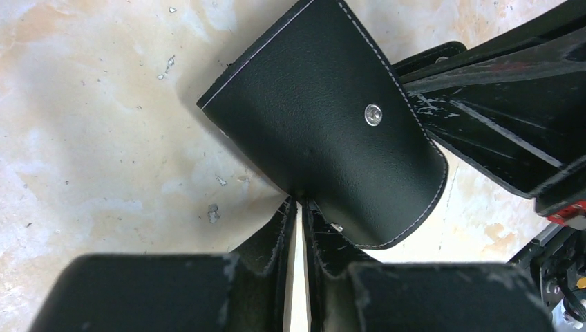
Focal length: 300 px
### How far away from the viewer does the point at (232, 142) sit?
0.134 m

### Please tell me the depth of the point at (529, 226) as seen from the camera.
0.286 m

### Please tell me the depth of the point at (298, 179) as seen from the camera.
0.130 m

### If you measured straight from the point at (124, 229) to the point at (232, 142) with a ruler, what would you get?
0.056 m

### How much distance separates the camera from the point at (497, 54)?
0.113 m

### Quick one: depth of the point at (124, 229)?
0.118 m

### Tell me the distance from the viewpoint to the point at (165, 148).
0.121 m

